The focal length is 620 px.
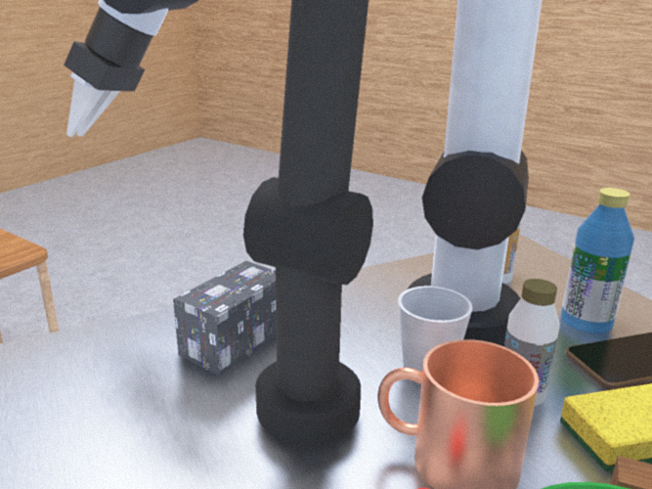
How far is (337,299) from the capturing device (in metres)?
0.538

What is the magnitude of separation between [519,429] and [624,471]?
3.39 inches

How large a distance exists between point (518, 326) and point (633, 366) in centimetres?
17.2

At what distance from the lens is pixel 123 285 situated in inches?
98.09

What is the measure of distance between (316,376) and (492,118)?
308 millimetres

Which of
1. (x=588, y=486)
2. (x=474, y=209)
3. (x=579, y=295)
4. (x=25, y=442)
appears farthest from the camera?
(x=579, y=295)

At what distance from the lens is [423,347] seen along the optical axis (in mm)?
625

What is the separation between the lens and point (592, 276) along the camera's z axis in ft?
2.377

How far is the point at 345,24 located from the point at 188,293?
13.39 inches

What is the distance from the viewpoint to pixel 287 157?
1.612 feet

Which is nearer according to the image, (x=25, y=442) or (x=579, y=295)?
(x=25, y=442)

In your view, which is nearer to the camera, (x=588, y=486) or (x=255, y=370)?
(x=588, y=486)

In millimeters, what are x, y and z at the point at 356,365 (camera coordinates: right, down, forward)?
(33, 131, 678)

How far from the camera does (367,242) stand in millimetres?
536

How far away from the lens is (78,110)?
31.90 inches

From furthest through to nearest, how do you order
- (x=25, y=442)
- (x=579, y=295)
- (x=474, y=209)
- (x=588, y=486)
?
1. (x=579, y=295)
2. (x=474, y=209)
3. (x=25, y=442)
4. (x=588, y=486)

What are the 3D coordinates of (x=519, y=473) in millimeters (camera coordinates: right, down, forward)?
(158, 188, 518)

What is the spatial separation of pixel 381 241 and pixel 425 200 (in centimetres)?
228.5

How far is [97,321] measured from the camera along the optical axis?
2232mm

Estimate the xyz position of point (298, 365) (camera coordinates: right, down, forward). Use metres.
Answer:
(-0.024, 0.107, 0.550)

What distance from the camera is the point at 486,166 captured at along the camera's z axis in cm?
63.3

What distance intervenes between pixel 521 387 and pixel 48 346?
50.7cm
